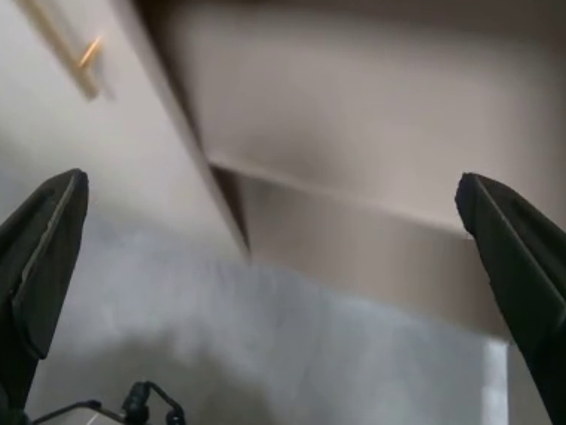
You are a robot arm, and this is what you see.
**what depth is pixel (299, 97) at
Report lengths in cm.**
about 55.3 centimetres

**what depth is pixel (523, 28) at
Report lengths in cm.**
about 56.5 centimetres

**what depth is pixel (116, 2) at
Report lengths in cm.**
about 29.4 centimetres

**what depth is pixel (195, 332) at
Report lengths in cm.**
about 86.3 centimetres

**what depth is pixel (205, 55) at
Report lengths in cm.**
about 58.4 centimetres

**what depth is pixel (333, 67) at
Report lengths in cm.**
about 56.8 centimetres

